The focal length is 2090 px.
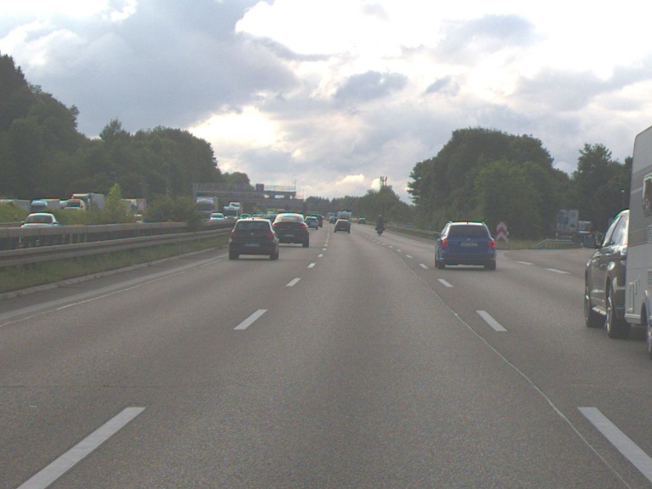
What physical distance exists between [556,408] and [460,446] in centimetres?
283

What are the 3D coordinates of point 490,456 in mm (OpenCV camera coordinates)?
(1044, 1345, 13280)

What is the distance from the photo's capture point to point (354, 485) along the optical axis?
1195 cm

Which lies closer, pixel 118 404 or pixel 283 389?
pixel 118 404

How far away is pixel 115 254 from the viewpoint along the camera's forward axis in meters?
54.5

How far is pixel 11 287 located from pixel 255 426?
76.1ft

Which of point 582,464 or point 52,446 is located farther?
point 52,446

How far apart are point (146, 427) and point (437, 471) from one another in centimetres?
311

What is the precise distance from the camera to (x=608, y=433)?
1470 centimetres

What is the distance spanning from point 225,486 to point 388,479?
3.21 ft

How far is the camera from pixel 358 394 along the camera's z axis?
1796 cm

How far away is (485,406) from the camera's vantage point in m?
17.0

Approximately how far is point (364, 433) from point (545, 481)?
2.88 metres

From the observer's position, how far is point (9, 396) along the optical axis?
17.6 m

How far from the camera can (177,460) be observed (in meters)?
13.0

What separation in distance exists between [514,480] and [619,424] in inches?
130

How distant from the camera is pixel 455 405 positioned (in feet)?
55.5

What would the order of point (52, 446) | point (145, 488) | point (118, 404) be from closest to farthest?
1. point (145, 488)
2. point (52, 446)
3. point (118, 404)

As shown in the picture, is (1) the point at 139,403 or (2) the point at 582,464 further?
(1) the point at 139,403

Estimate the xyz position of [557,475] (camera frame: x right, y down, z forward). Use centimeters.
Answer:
(137, 137, 1238)

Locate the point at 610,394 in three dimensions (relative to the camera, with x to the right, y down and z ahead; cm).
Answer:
(245, 128, 1792)

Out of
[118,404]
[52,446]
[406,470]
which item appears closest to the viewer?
[406,470]

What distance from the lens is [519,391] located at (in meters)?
18.3
